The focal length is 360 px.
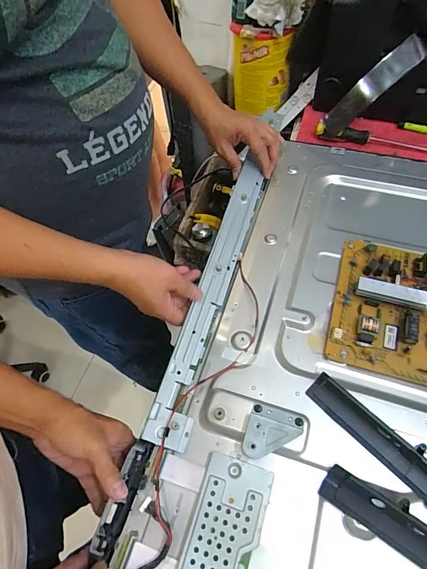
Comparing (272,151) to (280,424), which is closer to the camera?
(280,424)

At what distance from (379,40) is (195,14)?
409 millimetres

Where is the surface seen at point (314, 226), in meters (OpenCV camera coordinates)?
(0.157, -0.091, 0.555)

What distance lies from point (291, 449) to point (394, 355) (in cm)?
17.2

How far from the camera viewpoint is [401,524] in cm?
34.7

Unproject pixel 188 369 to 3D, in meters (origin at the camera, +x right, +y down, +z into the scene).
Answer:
(-0.031, 0.105, 0.440)

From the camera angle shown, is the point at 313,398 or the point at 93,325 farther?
the point at 93,325

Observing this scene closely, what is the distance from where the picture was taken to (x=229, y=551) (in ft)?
1.12

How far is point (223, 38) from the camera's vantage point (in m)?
0.80

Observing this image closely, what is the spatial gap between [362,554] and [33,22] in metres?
0.61

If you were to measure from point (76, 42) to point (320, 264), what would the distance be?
0.40 meters

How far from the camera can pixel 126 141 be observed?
1.470 feet

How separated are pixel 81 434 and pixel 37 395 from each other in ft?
0.20

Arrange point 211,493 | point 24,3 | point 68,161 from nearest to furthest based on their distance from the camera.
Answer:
point 24,3 < point 211,493 < point 68,161

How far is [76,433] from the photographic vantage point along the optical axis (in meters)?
0.36

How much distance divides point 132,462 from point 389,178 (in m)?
0.57

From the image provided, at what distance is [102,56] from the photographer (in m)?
0.39

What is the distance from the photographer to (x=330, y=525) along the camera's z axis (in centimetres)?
37.2

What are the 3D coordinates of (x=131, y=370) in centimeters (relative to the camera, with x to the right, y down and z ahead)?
(-19.7, 20.7, 86.1)

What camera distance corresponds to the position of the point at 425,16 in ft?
1.77

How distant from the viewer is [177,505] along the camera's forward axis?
373 millimetres

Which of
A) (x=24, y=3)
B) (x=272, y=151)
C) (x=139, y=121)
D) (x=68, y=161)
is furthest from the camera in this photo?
(x=272, y=151)

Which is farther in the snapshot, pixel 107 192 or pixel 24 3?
pixel 107 192
